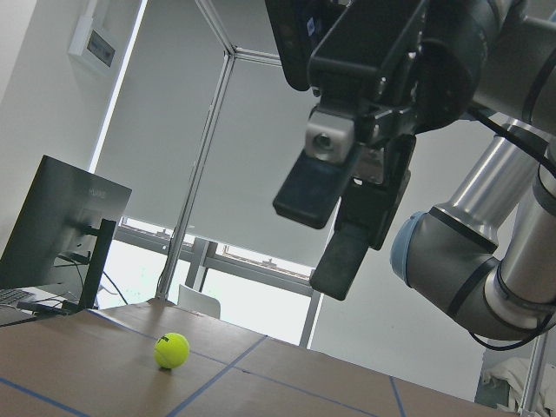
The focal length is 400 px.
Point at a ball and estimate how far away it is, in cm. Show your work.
Location: (172, 347)
Edge pixels: (154, 350), (188, 350)
Span in pixels = 188 - 154 = 34 px
True span: about 6.6 cm
Distance from the camera = focal length * true span / span in pixels = 400 * 6.6 / 34 = 77.6 cm
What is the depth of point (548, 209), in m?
0.368
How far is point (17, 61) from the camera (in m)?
2.027
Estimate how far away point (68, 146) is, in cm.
252.6
